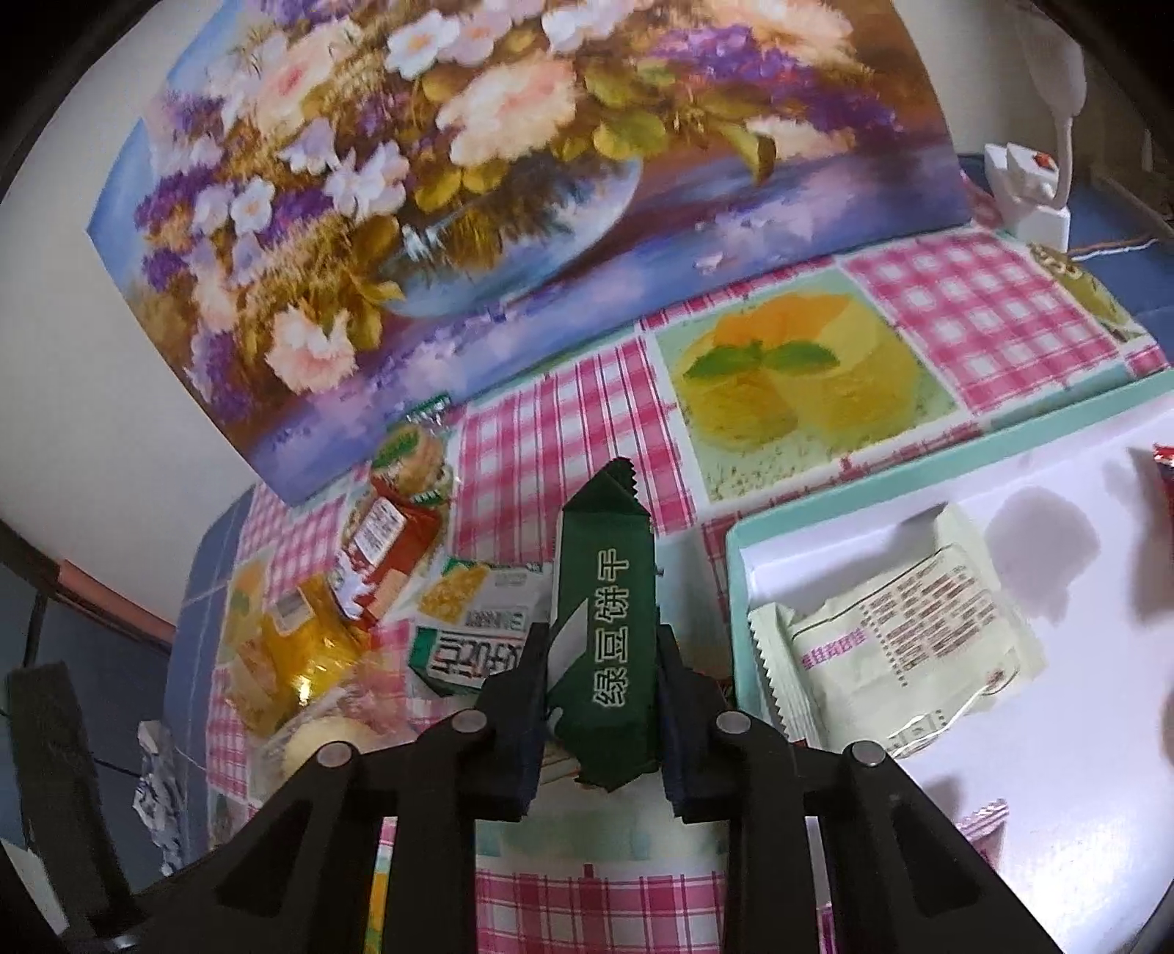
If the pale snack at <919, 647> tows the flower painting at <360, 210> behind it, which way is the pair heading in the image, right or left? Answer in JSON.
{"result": "right"}
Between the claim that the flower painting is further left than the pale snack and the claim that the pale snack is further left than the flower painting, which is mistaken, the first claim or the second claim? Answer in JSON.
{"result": "the second claim"}
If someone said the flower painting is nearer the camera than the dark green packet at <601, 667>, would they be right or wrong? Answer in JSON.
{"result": "wrong"}
